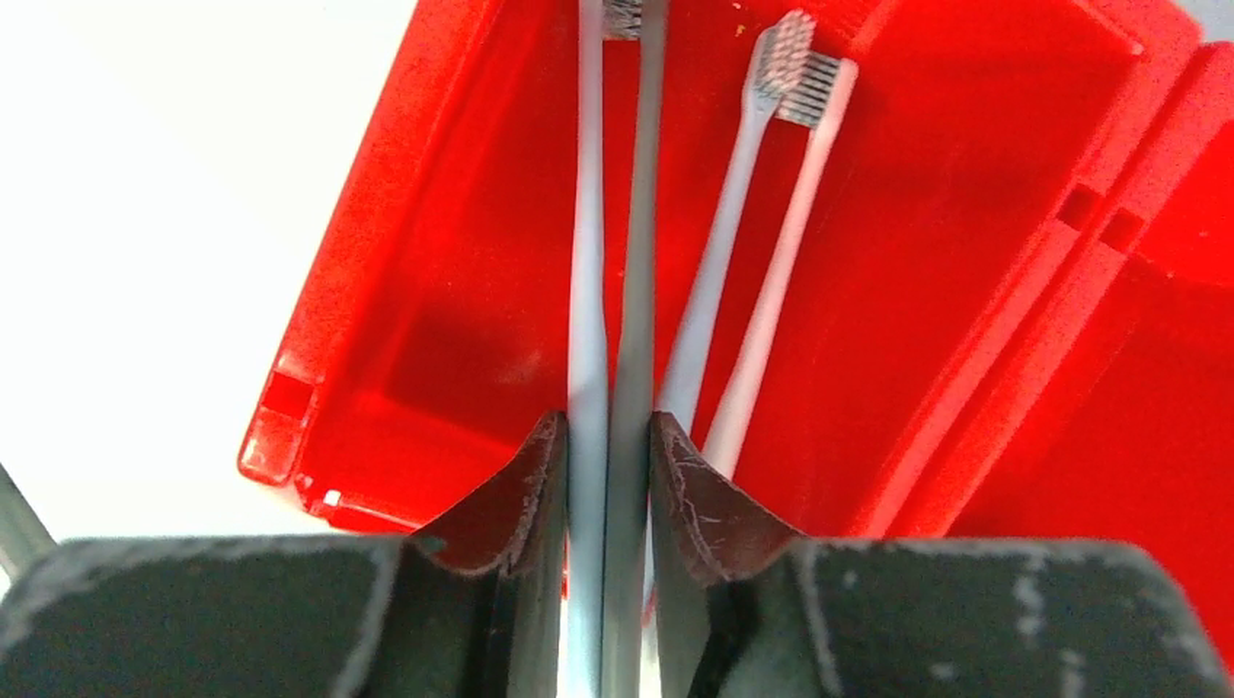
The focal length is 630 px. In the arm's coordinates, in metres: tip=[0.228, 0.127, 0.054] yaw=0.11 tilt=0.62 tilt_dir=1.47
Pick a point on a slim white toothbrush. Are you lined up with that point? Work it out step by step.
Slim white toothbrush: pixel (811, 108)
Spot straight below the gripper: (596, 377)
Gap right in the image ≈ 0.057 m
Gap up in the image ≈ 0.075 m
Image right, in the arm's axes = (cos(yaw), sin(yaw)) = (cos(0.11), sin(0.11)) = (0.994, 0.110)
Image up, in the arm's axes = (-sin(yaw), cos(yaw)) = (-0.110, 0.994)
Move = gap right * image right + gap up * image up = 0.057 * (0.994, 0.110) + 0.075 * (-0.110, 0.994) = (0.048, 0.081) m
Goal = tip + move = (0.228, 0.127) + (0.048, 0.081) = (0.276, 0.208) m
Distance to move = sqrt(0.048^2 + 0.081^2) = 0.094 m
Lined up (within 0.02 m)? 0.094 >= 0.02, so no
